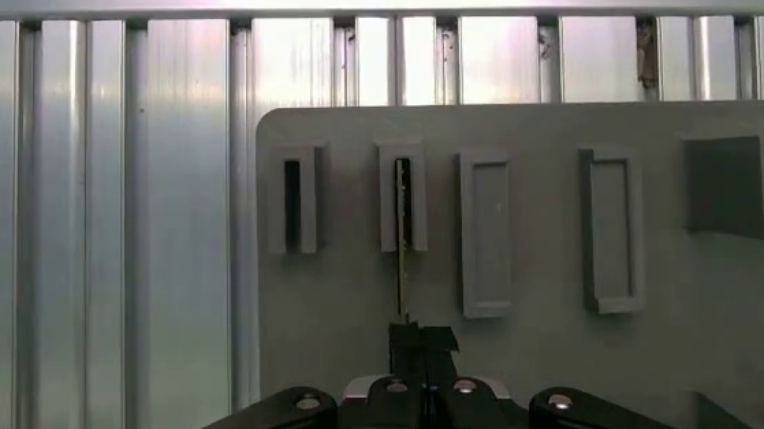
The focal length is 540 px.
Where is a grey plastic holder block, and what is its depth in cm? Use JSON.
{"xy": [611, 194], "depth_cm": 19.3}
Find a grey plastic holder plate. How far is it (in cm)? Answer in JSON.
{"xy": [645, 313], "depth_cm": 20.0}
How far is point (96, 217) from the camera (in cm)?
20.4
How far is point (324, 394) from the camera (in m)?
0.11
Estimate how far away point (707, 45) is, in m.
0.21
